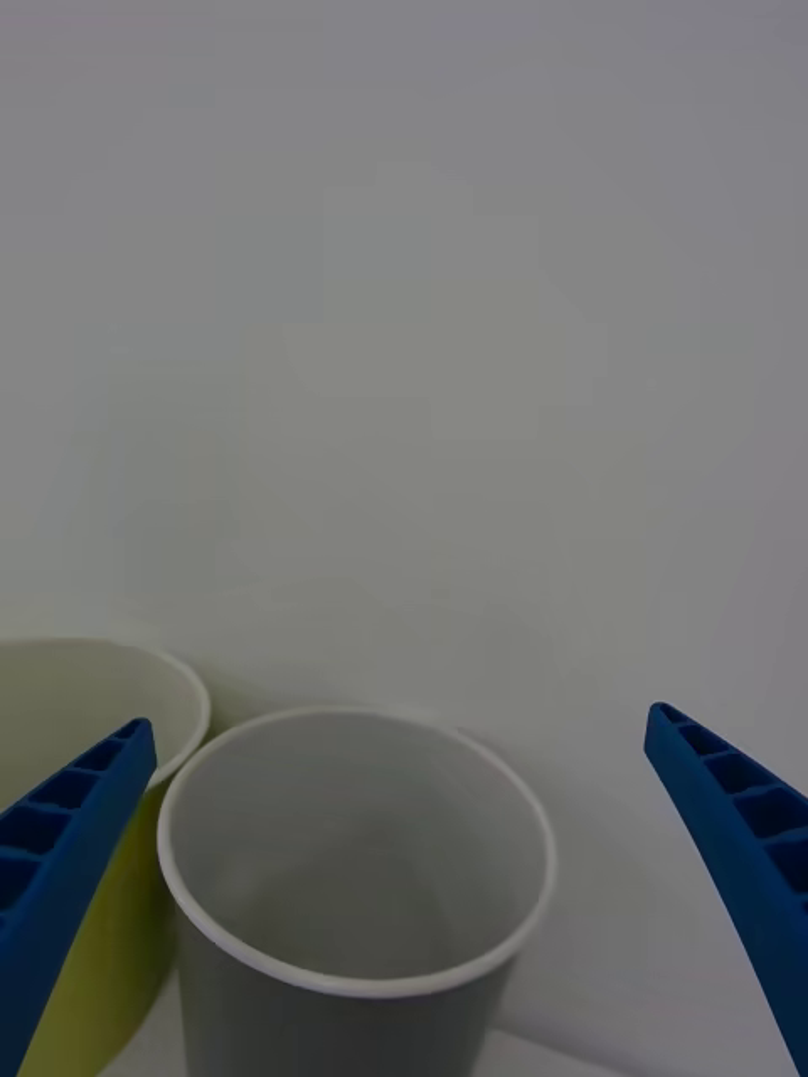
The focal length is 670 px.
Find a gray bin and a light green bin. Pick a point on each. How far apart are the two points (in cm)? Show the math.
Gray bin: at (347, 907), depth ≈ 46.9 cm
Light green bin: at (91, 707), depth ≈ 48.6 cm
Offset in the image plane ≈ 23.5 cm
Depth offset = 48.6 − 46.9 = 1.7 cm
Straight-line distance = √(offset in the image plane² + depth offset²) = √(23.5² + 1.7²) = 23.6 cm
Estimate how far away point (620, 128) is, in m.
0.337
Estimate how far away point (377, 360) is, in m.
0.397
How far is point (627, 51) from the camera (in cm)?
32.9
